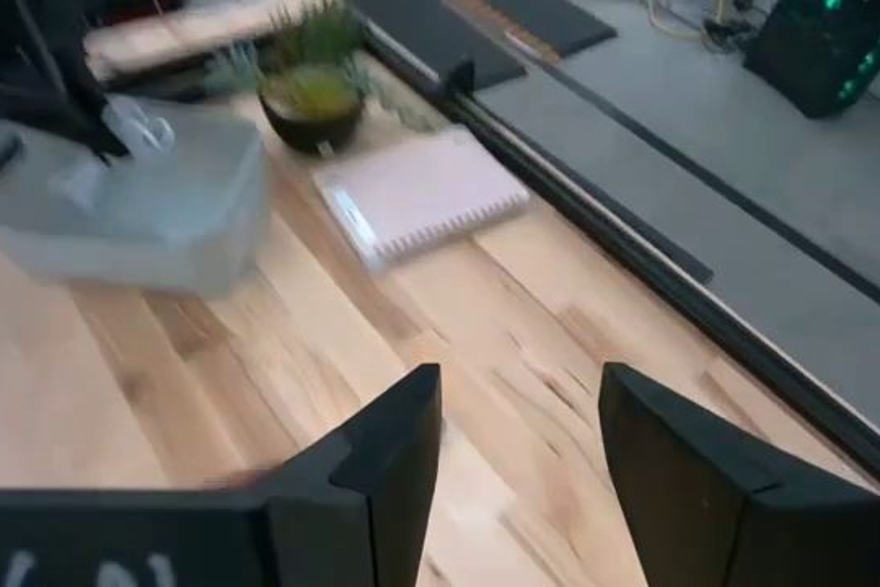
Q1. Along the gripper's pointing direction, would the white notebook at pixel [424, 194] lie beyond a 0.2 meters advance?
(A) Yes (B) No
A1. A

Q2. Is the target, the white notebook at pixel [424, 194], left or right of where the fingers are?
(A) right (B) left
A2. B

